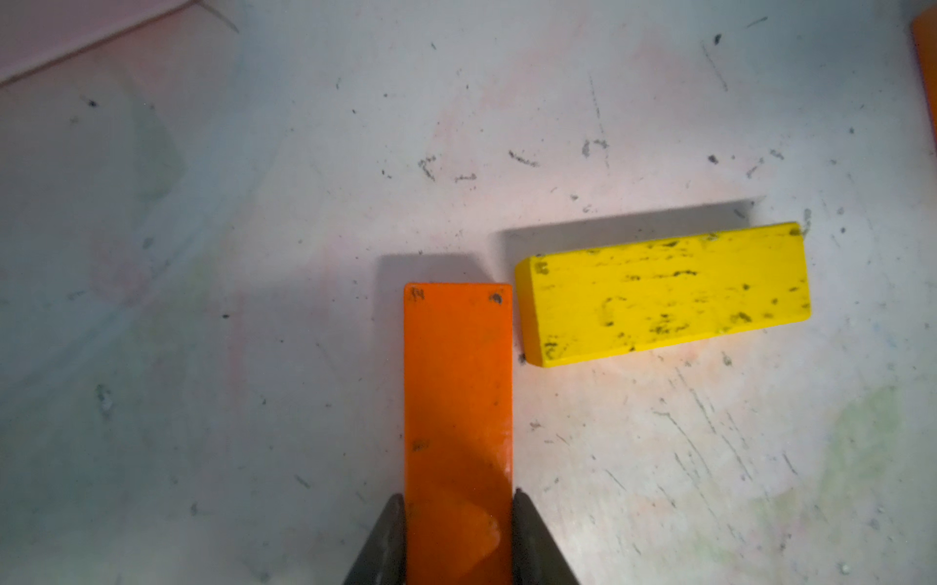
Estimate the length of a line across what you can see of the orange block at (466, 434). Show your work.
True span ≈ 2.6 cm
Edges: (405, 434), (512, 434)
Apparent span = 512 − 405 = 107 px
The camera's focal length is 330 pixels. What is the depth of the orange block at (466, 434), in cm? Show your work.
Distance from the camera = focal length × true span ÷ apparent span = 330 × 2.6 ÷ 107 = 8.0 cm
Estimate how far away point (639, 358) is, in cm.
10.6
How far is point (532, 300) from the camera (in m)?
0.088
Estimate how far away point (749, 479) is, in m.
0.112
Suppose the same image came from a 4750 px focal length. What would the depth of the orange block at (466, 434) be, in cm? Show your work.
Distance from the camera = focal length × true span ÷ apparent span = 4750 × 2.6 ÷ 107 = 115.4 cm
